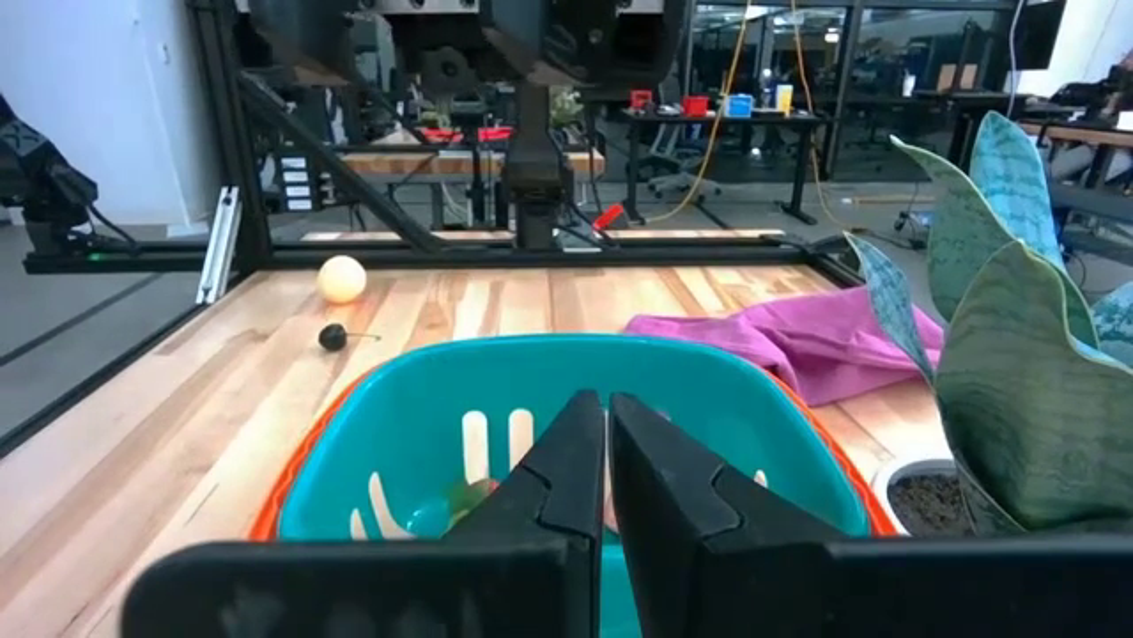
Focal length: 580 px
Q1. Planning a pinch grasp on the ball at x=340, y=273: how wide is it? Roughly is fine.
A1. 50 mm

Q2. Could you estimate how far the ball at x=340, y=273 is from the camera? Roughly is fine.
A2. 629 mm

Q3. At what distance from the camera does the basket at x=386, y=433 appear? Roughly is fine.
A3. 301 mm

